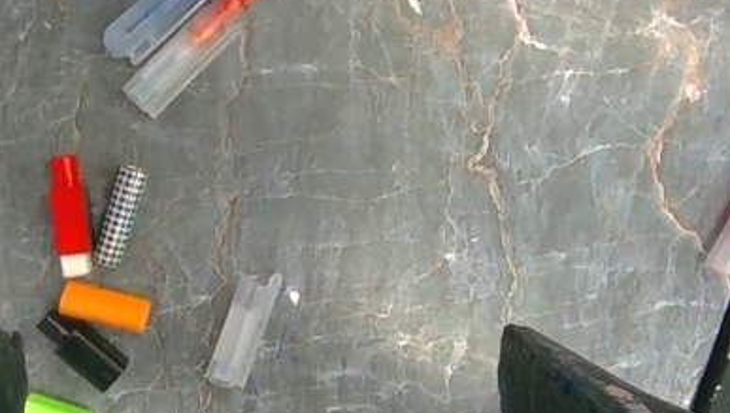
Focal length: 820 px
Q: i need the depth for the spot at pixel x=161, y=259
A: It's 284 millimetres away.
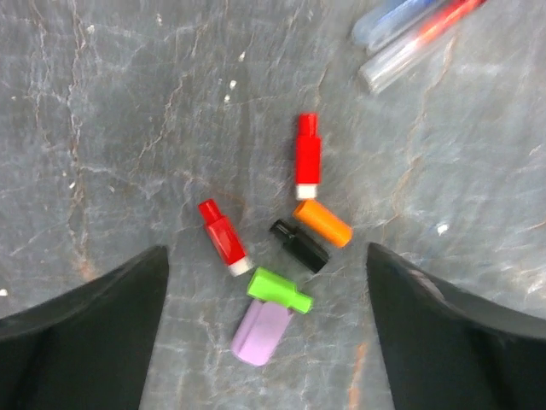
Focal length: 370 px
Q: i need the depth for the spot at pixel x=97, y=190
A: It's 197 millimetres away.
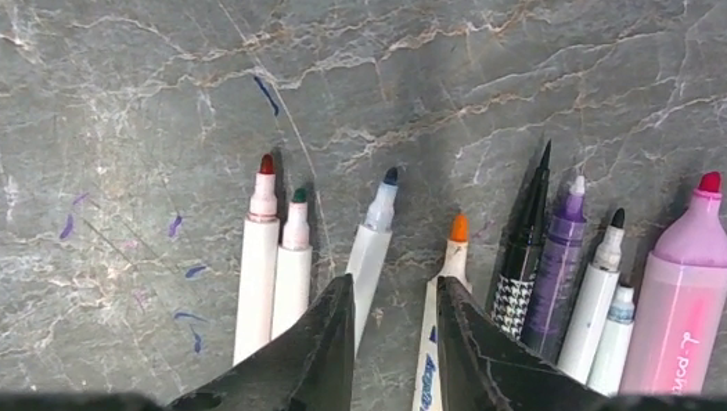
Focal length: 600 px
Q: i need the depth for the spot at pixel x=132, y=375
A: It's 172 millimetres away.
